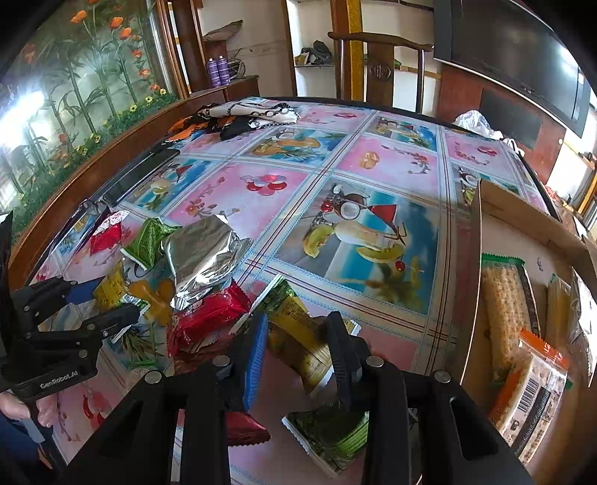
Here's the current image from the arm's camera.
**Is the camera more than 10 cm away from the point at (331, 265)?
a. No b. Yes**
b

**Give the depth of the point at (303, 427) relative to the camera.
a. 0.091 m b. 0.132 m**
a

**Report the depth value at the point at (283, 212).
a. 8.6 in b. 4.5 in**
a

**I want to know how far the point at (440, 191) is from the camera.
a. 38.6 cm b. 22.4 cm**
b

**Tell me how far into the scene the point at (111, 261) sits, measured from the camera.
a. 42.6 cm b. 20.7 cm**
b

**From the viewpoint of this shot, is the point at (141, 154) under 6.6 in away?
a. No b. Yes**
a

